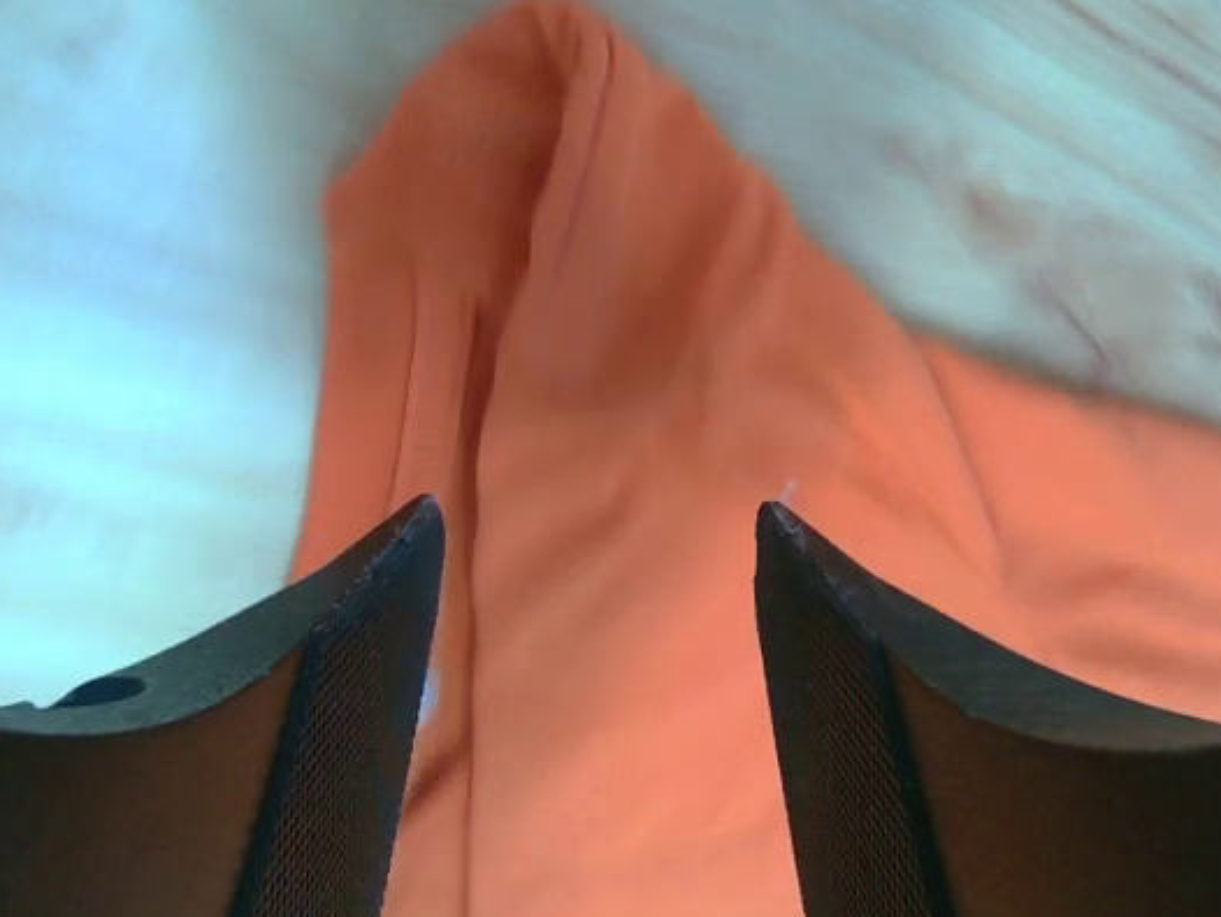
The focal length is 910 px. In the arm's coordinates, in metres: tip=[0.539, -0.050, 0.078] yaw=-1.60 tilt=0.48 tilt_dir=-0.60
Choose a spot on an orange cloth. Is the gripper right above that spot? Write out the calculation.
Orange cloth: pixel (595, 337)
Spot straight below the gripper: (545, 414)
Offset right in the image ≈ 0.010 m
Offset up in the image ≈ 0.015 m
Image right, in the arm's axes = (cos(yaw), sin(yaw)) = (cos(-1.60), sin(-1.60)) = (-0.029, -1.000)
Image up, in the arm's axes = (-sin(yaw), cos(yaw)) = (1.000, -0.029)
Move = offset right × image right + offset up × image up = 0.010 × (-0.029, -1.000) + 0.015 × (1.000, -0.029) = (0.015, -0.010) m
New position = tip + move = (0.539, -0.050) + (0.015, -0.010) = (0.554, -0.060) m
Distance to move = √(0.015² + (-0.010)²) = 0.018 m
Lined up (within 0.02 m)? 0.018 < 0.02, so yes
